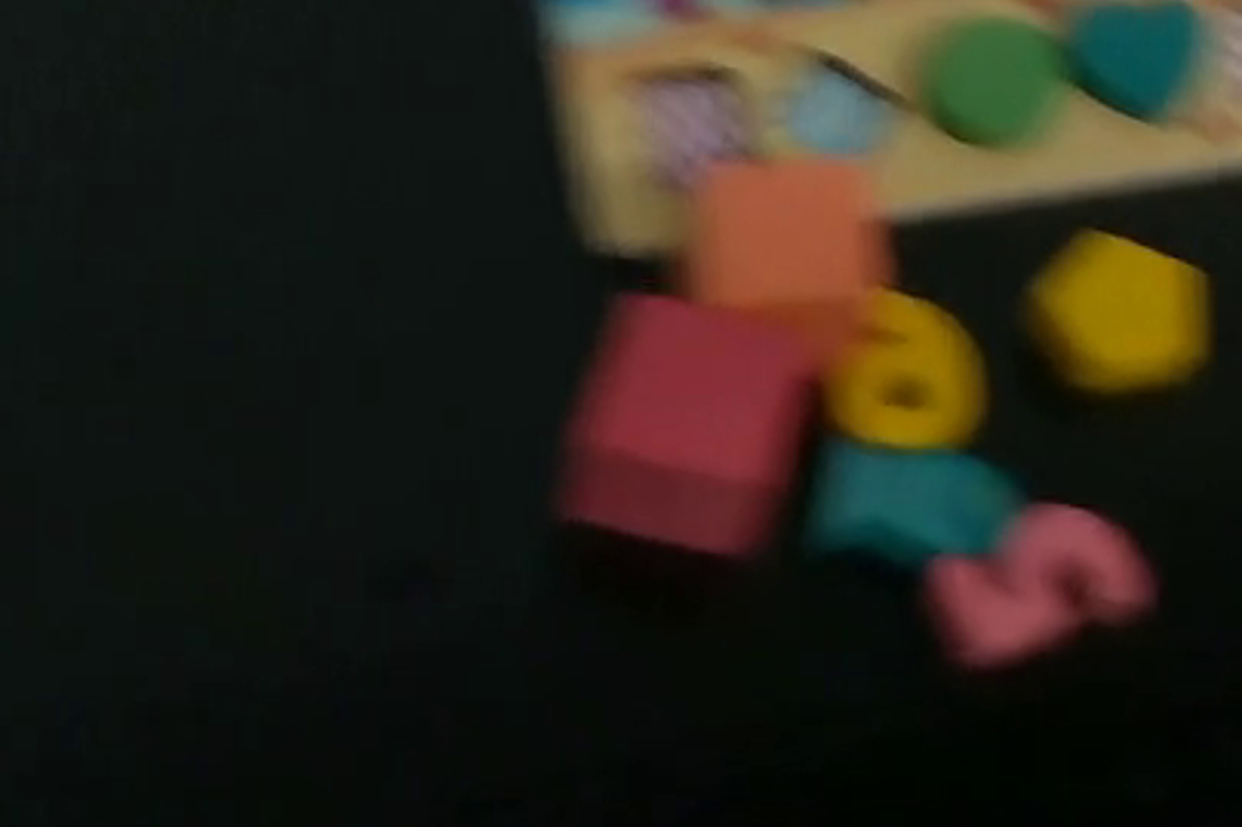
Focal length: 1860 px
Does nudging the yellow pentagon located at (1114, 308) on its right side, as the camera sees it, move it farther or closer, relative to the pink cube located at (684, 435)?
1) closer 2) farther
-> 1
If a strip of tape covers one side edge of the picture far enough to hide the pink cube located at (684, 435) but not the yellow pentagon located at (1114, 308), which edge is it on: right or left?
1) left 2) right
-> 1
